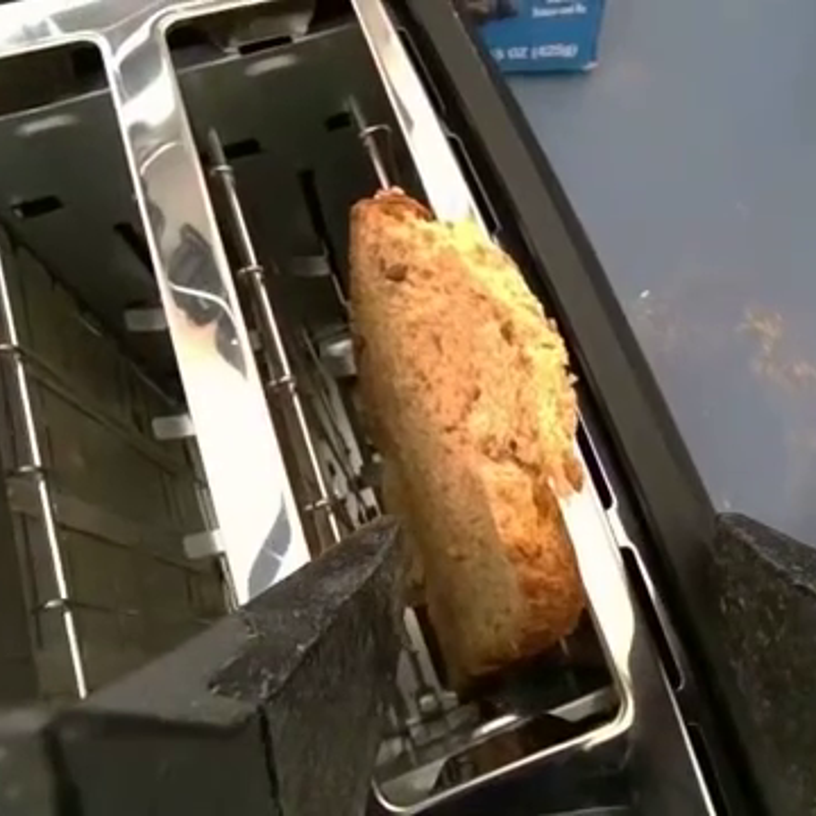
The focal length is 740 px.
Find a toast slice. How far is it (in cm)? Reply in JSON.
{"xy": [463, 431], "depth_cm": 11.2}
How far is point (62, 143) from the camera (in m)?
0.143
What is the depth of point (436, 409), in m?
0.115
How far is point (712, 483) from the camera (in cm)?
30.0
